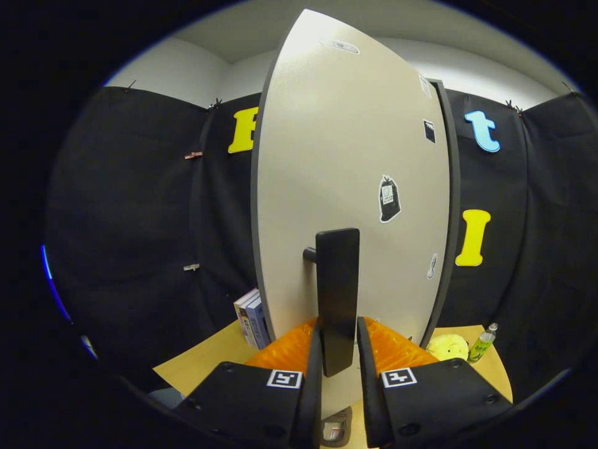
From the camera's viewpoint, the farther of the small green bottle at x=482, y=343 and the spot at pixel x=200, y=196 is the spot at pixel x=200, y=196.
